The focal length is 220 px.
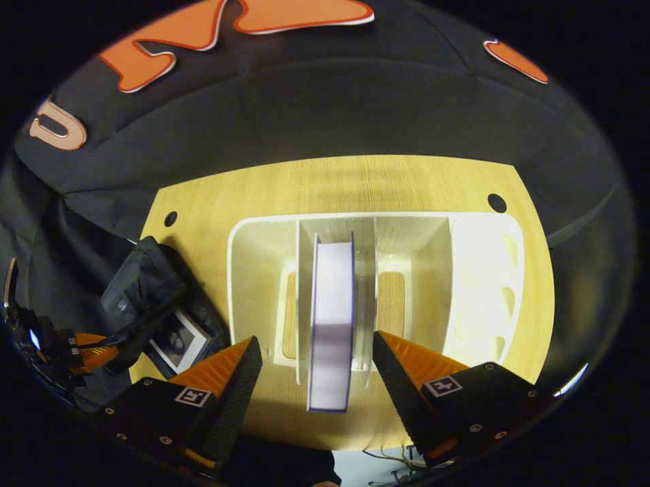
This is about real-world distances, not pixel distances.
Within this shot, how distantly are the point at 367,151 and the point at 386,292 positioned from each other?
329 millimetres

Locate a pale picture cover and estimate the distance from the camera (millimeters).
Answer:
(179, 341), 322 millimeters

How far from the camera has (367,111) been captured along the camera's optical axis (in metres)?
0.287

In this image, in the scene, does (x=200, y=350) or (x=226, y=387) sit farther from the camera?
(x=200, y=350)

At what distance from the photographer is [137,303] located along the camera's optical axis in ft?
1.047

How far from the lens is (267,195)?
0.465m

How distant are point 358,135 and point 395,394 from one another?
0.427m

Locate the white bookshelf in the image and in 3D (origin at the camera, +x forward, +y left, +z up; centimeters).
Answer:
(480, 270), at (19.1, -17.1, -3.2)

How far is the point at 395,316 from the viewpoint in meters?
0.335

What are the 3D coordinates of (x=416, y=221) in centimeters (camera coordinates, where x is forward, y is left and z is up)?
(22.3, -10.0, 2.8)

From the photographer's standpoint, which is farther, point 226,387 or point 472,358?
point 472,358

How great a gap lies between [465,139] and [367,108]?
0.214 metres

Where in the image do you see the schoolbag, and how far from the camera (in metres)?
[145, 291], 0.331 metres

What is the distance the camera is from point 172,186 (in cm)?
55.3

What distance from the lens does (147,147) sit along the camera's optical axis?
30.8cm

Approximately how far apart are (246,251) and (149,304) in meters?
0.292

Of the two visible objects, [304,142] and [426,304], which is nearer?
[426,304]

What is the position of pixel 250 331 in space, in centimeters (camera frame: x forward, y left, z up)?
(27.3, 10.4, -14.3)

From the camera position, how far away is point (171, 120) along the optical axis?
0.252m

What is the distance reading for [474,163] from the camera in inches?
15.82
